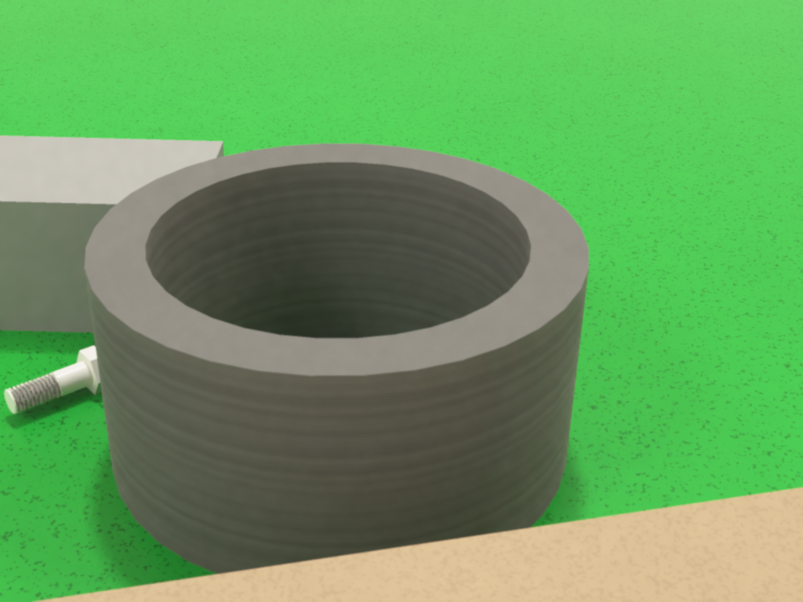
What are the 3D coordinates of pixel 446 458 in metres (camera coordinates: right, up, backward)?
(0.008, -0.027, -0.195)

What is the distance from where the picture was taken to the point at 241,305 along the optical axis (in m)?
0.264

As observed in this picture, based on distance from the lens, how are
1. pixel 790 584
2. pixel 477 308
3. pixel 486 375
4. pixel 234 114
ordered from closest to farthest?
1. pixel 790 584
2. pixel 486 375
3. pixel 477 308
4. pixel 234 114

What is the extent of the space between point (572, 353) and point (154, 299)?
0.079m

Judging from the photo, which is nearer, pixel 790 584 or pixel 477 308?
pixel 790 584

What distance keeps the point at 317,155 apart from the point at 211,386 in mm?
88

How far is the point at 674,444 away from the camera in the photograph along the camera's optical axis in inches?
9.68

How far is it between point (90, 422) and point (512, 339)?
0.350ft

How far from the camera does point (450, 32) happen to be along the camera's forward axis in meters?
0.509

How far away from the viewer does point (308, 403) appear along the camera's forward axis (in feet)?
0.602

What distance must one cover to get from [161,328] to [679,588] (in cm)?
9.4

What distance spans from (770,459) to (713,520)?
3.11 inches

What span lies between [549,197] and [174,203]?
80mm

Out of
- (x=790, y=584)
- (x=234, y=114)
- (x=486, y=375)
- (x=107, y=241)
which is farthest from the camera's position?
(x=234, y=114)

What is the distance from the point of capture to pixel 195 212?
0.796 ft

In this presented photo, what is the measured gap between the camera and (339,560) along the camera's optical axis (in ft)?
0.528

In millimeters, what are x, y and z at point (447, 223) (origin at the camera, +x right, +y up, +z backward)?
(10, 18, -255)

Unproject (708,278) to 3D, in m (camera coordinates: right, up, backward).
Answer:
(0.085, 0.006, -0.312)

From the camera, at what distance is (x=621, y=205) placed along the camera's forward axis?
35.2 centimetres

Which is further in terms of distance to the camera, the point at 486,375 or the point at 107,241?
the point at 107,241

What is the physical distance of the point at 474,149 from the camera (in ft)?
1.278

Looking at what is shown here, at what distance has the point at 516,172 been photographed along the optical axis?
0.373m
